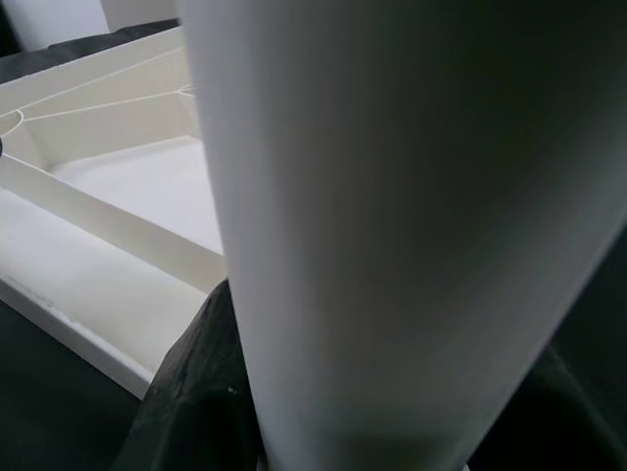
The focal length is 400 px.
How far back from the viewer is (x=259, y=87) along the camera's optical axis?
0.044 metres

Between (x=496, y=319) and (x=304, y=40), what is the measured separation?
0.147 feet

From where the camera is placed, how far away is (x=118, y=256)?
0.188 meters

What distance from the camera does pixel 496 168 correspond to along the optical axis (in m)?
0.043

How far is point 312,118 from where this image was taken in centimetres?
4.3

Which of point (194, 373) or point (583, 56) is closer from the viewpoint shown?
point (583, 56)

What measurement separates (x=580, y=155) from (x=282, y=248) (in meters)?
0.037

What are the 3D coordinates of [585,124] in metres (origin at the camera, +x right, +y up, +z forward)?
(0.029, 0.011, 0.042)

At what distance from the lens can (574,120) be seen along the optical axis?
0.135 feet

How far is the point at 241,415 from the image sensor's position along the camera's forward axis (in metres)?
0.059

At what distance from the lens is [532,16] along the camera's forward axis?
0.114 feet

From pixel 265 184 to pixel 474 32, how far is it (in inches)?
1.09

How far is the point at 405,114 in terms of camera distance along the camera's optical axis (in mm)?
40

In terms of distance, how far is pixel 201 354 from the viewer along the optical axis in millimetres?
60

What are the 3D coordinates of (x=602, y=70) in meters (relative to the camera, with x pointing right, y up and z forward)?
(0.028, 0.016, 0.038)

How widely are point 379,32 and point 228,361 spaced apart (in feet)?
0.159

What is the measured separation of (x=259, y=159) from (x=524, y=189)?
0.102 ft

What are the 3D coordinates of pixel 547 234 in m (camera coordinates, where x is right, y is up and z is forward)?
(0.030, 0.000, 0.050)
